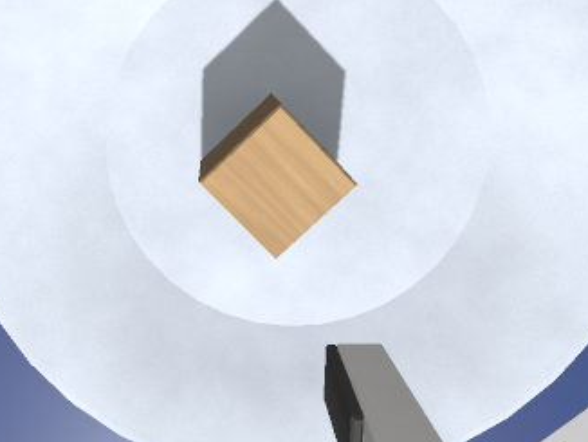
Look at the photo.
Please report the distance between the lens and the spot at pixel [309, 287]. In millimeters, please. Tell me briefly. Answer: It's 248 mm away.
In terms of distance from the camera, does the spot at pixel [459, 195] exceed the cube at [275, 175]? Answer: yes
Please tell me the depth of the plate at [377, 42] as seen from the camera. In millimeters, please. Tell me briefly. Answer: Depth: 225 mm.
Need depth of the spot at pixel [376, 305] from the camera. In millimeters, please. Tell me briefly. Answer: That's 253 mm.
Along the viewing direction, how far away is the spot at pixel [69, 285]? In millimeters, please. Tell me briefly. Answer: Its depth is about 227 mm.
